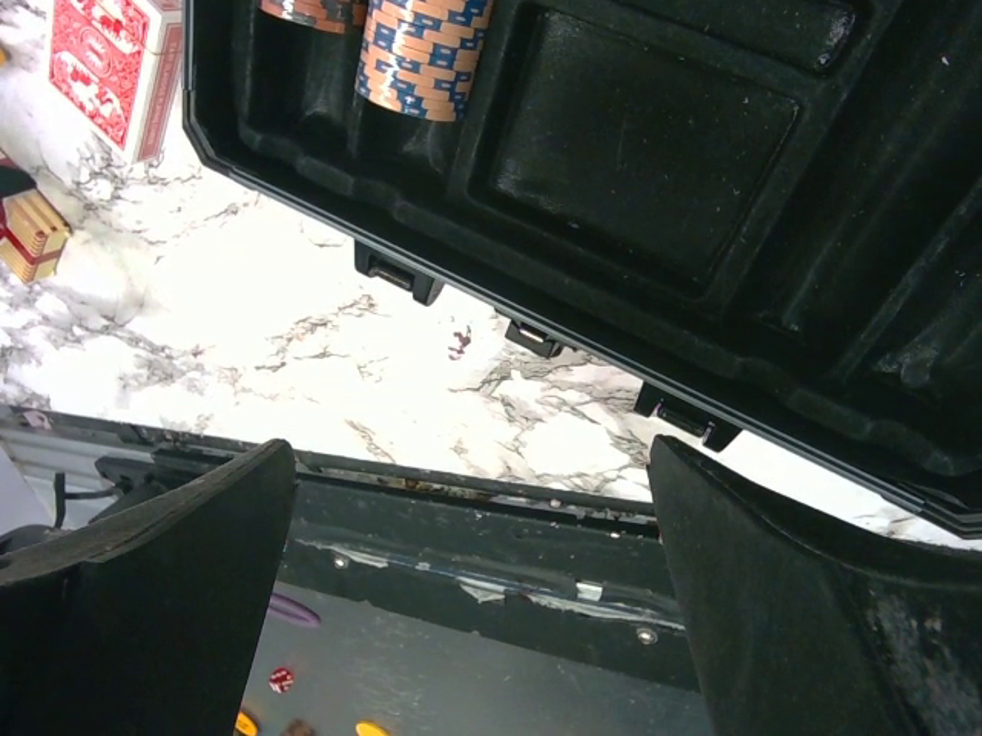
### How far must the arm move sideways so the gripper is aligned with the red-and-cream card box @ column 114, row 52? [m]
0.181m to the left

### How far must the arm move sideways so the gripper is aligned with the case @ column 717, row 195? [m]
0.083m to the right

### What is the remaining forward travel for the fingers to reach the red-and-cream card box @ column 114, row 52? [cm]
22.8cm

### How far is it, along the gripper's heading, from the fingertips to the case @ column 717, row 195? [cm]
9.8cm

